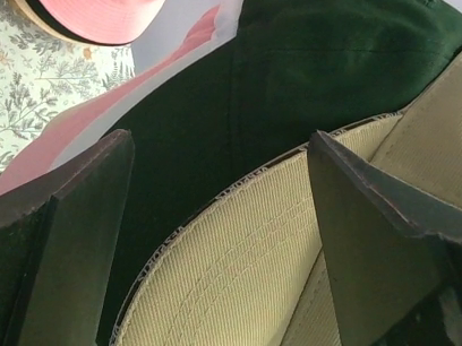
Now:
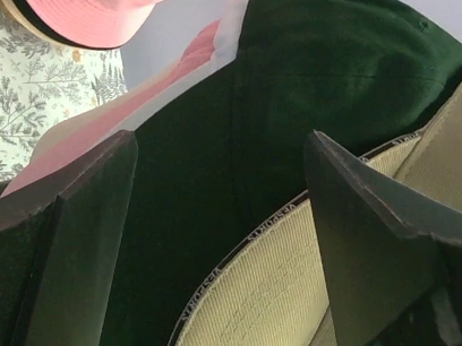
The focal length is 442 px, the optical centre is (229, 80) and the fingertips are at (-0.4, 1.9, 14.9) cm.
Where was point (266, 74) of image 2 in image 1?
[265, 49]
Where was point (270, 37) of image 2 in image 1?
[270, 14]
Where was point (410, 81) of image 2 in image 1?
[412, 55]
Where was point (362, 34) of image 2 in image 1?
[364, 8]
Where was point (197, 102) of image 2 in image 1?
[196, 80]
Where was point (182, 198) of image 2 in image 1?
[179, 174]
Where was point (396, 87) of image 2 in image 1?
[397, 61]
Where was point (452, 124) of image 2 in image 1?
[440, 100]
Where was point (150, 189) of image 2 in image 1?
[147, 164]
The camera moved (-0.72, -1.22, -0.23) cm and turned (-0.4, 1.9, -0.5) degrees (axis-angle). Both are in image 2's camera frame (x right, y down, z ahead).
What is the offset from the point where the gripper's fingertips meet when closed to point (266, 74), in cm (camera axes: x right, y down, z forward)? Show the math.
In image 1: (265, 49)
Lens distortion: small
Without the rotation = (265, 49) rotated by (0.4, -1.9, 0.5) degrees = (251, 46)
Disparity in y = 46 - 74 = -28 px
Pixels from centre = 46 - 80 = -34 px
Depth = (focal length * move down - pixels from centre * move ahead) / disparity = (442 * (-1.22) - (-34) * (-0.23)) / (-28) = (-539.24 - 7.82) / (-28) = -547.06 / (-28) = 19.5 cm
Right of the camera = (x - centre x) * depth / focal length = (266 - 229) * 19.5 / 442 = 1.6 cm
Down from the camera = (y - centre y) * depth / focal length = (74 - 80) * 19.5 / 442 = -0.3 cm
From the fingertips = (right, down, depth) - fingertips = (1.6, -0.3, 19.5) - (-0.4, 1.9, 14.9) = (2.0, -2.2, 4.6) cm
Between the fingers? no
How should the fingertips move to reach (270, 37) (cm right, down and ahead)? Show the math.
In image 1: (270, 14)
Lens distortion: small
Without the rotation = (270, 14) rotated by (0.4, -1.9, 0.5) degrees = (256, 11)
Disparity in y = 11 - 37 = -26 px
Pixels from centre = 11 - 80 = -69 px
Depth = (focal length * move down - pixels from centre * move ahead) / disparity = (442 * (-1.22) - (-69) * (-0.23)) / (-26) = (-539.24 - 15.87) / (-26) = -555.11 / (-26) = 21.4 cm
Right of the camera = (x - centre x) * depth / focal length = (270 - 229) * 21.4 / 442 = 2.0 cm
Down from the camera = (y - centre y) * depth / focal length = (37 - 80) * 21.4 / 442 = -2.1 cm
From the fingertips = (right, down, depth) - fingertips = (2.0, -2.1, 21.4) - (-0.4, 1.9, 14.9) = (2.4, -4.0, 6.5) cm
Between the fingers? no
